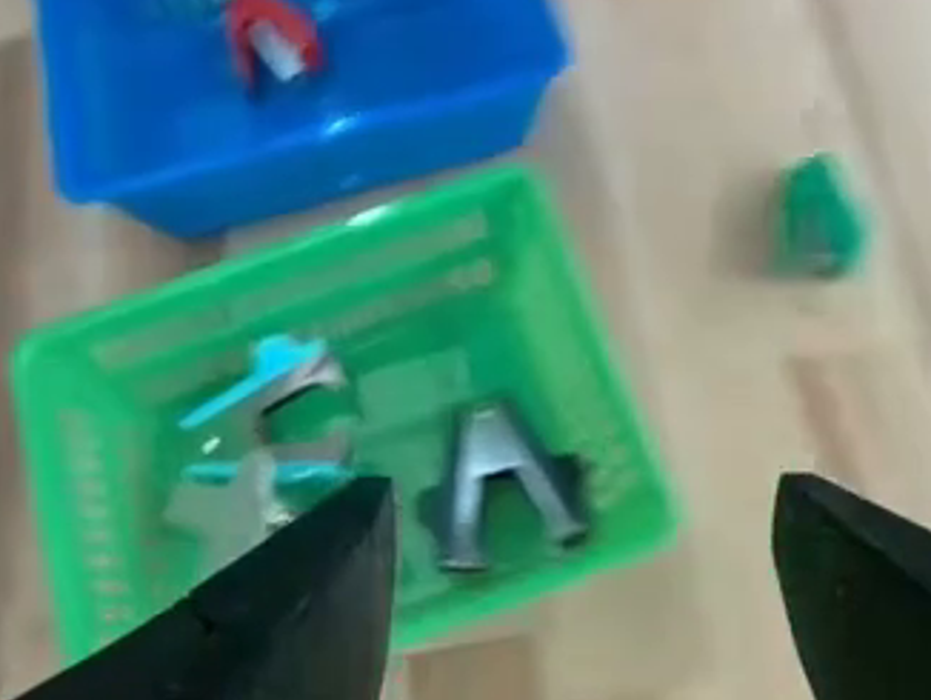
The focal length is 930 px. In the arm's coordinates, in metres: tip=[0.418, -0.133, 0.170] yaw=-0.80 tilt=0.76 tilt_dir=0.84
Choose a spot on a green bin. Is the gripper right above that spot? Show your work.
Green bin: pixel (341, 455)
Spot straight below the gripper: (589, 648)
Error right in the picture ≈ -0.072 m
Error up in the picture ≈ 0.052 m
Picture right, in the arm's axes = (cos(yaw), sin(yaw)) = (cos(-0.80), sin(-0.80)) = (0.697, -0.717)
Picture up, in the arm's axes = (-sin(yaw), cos(yaw)) = (0.717, 0.697)
Move = error right · picture right + error up · picture up = -0.072 · (0.697, -0.717) + 0.052 · (0.717, 0.697) = (-0.013, 0.088) m
New position = tip + move = (0.418, -0.133) + (-0.013, 0.088) = (0.405, -0.045) m
Length of the move = √((-0.013)² + 0.088²) = 0.089 m
Lined up (within 0.02 m)? 0.089 ≥ 0.02, so no
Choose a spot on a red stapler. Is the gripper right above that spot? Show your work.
Red stapler: pixel (267, 32)
Spot straight below the gripper: (589, 648)
Error right in the picture ≈ -0.109 m
Error up in the picture ≈ 0.206 m
Picture right, in the arm's axes = (cos(yaw), sin(yaw)) = (cos(-0.80), sin(-0.80)) = (0.697, -0.717)
Picture up, in the arm's axes = (-sin(yaw), cos(yaw)) = (0.717, 0.697)
Move = error right · picture right + error up · picture up = -0.109 · (0.697, -0.717) + 0.206 · (0.717, 0.697) = (0.072, 0.222) m
New position = tip + move = (0.418, -0.133) + (0.072, 0.222) = (0.490, 0.089) m
Length of the move = √(0.072² + 0.222²) = 0.233 m
Lined up (within 0.02 m)? 0.233 ≥ 0.02, so no
